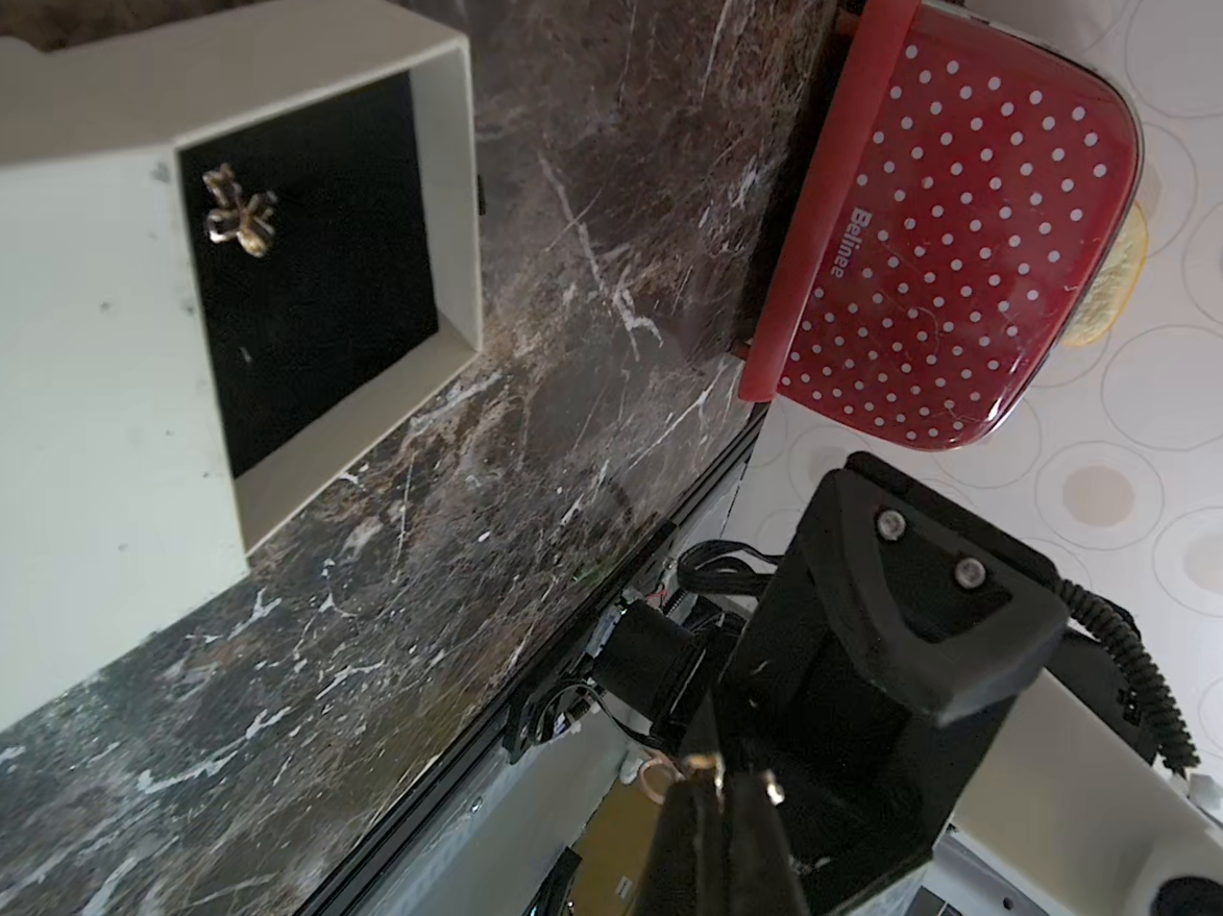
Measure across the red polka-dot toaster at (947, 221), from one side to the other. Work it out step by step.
Physical span ≈ 17.8 cm
Edges: (807, 173), (1094, 272)
Span in the image = √((1094 - 807)² + (272 - 173)²) = 304 px
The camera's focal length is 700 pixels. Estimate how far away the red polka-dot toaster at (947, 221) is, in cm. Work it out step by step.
Depth = focal length · physical span / span in the image = 700 · 17.8 / 304 = 41.0 cm
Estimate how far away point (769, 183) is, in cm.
43.0
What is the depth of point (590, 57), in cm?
22.0
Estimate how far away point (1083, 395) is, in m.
0.621
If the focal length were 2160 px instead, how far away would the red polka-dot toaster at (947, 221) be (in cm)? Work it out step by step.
Depth = focal length · physical span / span in the image = 2160 · 17.8 / 304 = 126.5 cm
